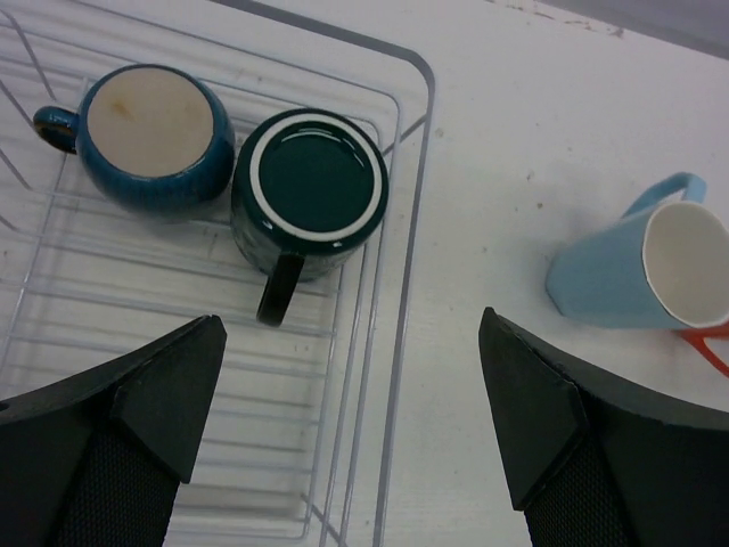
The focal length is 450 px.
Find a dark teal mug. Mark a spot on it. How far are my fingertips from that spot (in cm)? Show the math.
Where the fingertips would meet: at (347, 350), depth ~ 14.8 cm
Dark teal mug: at (310, 179), depth ~ 22.8 cm
Ahead = object depth - fingertip depth = 22.8 - 14.8 = 8.0 cm
Right of the fingertips ~ -2.3 cm
Down from the fingertips ~ -7.5 cm
Straight-line distance = sqrt(ahead**2 + right**2 + down**2) = sqrt(8.0**2 + (-2.3)**2 + (-7.5)**2) = 11.2 cm
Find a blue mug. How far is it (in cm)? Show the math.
Position in the image: (150, 136)
Edges: (97, 187), (194, 79)
Size in pixels = sqrt((194 - 97)**2 + (187 - 79)**2) = 145 px
Physical size ~ 7.8 cm
Distance from the camera = focal length * physical size / size in pixels = 450 * 7.8 / 145 = 24.2 cm
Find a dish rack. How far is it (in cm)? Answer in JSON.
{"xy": [99, 279], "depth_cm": 29.0}
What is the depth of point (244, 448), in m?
0.295
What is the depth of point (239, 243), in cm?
27.3
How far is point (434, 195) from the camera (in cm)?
36.1
